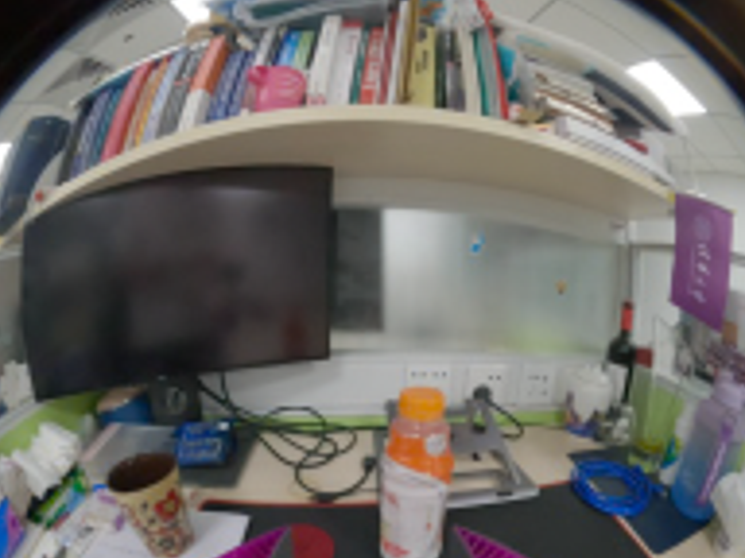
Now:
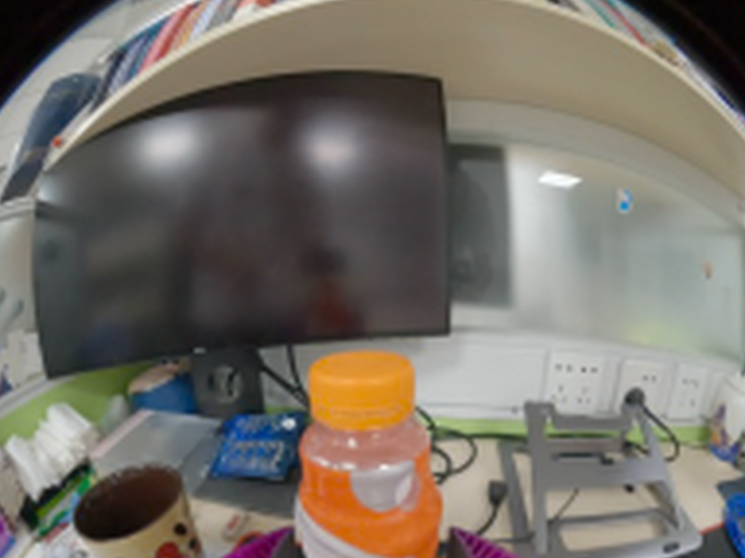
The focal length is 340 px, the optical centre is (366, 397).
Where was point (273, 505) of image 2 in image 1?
[219, 482]
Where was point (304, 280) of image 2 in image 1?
[228, 323]
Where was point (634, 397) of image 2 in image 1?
[480, 392]
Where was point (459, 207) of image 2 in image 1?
[341, 258]
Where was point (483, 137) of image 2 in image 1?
[362, 205]
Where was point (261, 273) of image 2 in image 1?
[199, 318]
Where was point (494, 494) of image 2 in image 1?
[367, 464]
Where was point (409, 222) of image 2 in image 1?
[300, 279]
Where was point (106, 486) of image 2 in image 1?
[115, 468]
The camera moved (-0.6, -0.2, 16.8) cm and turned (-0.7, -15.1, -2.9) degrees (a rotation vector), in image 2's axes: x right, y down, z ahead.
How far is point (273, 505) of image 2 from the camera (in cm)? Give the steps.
Match in image 1: (219, 482)
Lens distortion: too large to triangulate
Depth ≈ 32.9 cm
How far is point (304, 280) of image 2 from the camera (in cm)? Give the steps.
Match in image 1: (228, 323)
Lens distortion: too large to triangulate
Depth ≈ 32.9 cm
